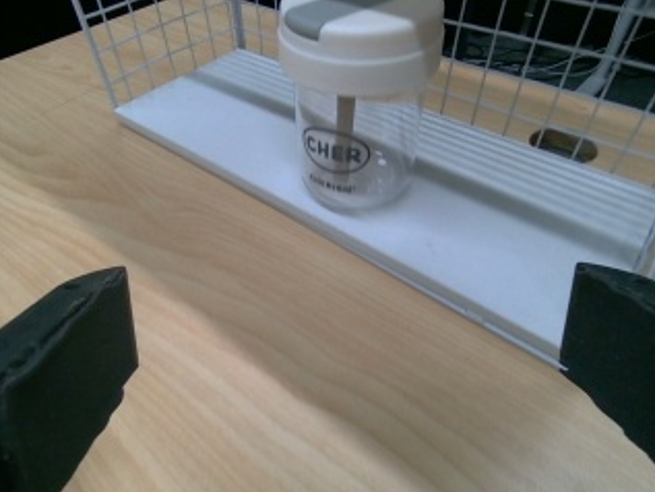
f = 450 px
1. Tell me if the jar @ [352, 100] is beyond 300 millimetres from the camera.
no
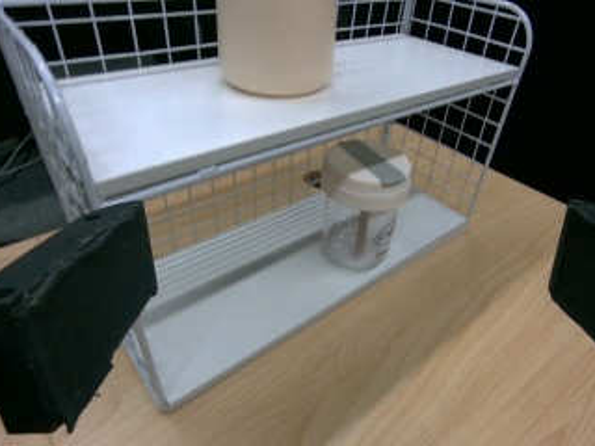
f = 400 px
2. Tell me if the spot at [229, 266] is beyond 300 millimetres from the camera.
yes
